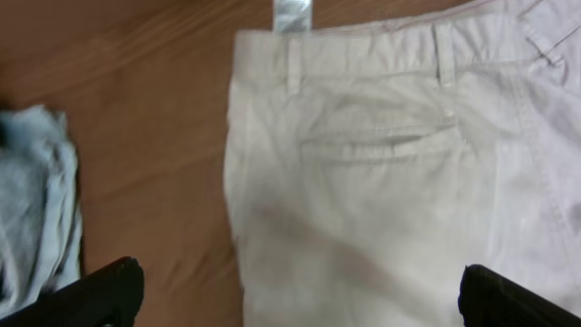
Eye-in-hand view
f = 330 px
> Where in the image do you see the back welt pocket, and how far from the camera (in centimeters)? Answer in JSON.
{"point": [378, 141], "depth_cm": 31.2}
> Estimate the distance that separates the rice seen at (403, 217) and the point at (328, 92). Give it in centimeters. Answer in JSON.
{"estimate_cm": null}
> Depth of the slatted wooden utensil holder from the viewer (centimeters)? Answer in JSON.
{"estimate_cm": null}
